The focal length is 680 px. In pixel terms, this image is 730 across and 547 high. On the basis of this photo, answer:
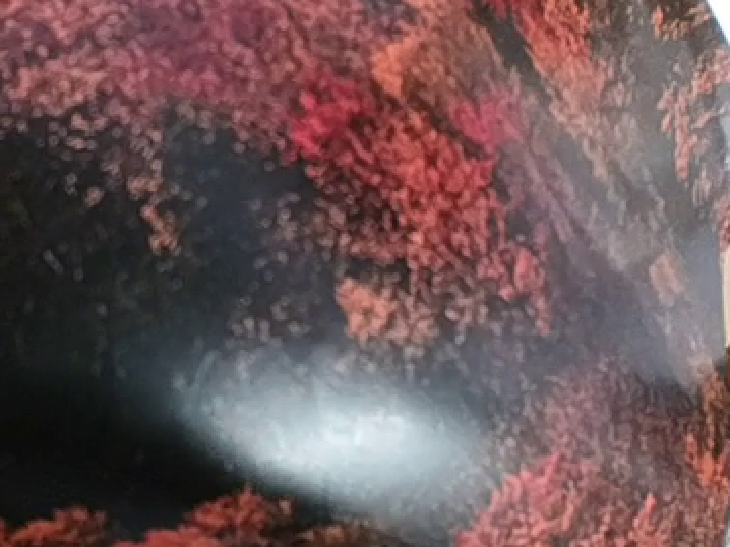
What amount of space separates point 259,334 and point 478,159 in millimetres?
57

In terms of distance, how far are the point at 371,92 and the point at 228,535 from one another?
2.98 inches

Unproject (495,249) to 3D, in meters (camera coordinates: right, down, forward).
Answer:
(0.025, -0.005, 0.129)

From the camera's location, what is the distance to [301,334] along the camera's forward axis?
103 millimetres

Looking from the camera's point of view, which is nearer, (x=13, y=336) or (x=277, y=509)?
(x=13, y=336)

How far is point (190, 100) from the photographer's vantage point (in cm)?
9.5

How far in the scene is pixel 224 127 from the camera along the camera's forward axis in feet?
0.323

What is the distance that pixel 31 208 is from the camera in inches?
3.19

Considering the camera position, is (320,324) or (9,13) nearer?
(9,13)

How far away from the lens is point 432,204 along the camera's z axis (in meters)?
0.120

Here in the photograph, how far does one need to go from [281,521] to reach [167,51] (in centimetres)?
7.3

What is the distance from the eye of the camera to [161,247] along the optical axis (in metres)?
0.091

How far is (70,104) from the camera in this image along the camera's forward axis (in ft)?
0.278

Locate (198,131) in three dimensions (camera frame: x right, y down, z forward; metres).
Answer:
(-0.024, -0.021, 0.096)

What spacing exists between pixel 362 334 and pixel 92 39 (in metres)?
0.061

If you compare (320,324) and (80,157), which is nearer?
(80,157)

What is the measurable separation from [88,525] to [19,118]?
0.056m

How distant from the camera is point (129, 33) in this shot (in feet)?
0.297

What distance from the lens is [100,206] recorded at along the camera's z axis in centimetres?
8.7

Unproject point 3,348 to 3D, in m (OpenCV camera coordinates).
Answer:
(-0.046, 0.009, 0.078)
